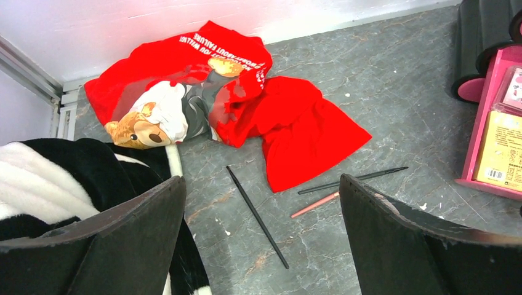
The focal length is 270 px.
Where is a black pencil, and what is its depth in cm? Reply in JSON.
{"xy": [236, 181], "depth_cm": 38.6}
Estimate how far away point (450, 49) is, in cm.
46.7
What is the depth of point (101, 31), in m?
0.440
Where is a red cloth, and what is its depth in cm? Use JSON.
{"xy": [276, 109], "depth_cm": 38.2}
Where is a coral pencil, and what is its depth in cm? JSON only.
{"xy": [294, 215], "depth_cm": 36.3}
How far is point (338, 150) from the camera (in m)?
0.397
